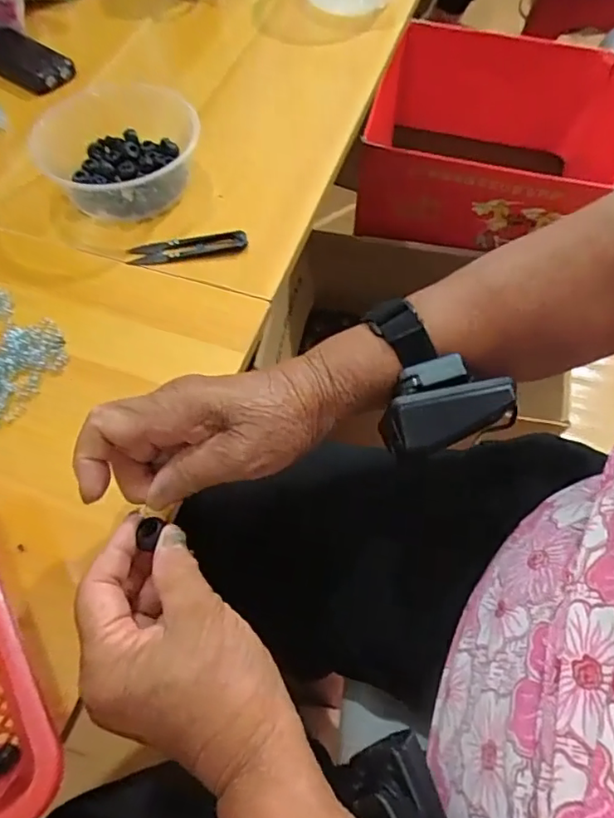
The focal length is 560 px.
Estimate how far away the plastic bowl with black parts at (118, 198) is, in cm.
52.2
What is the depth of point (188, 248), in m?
0.47
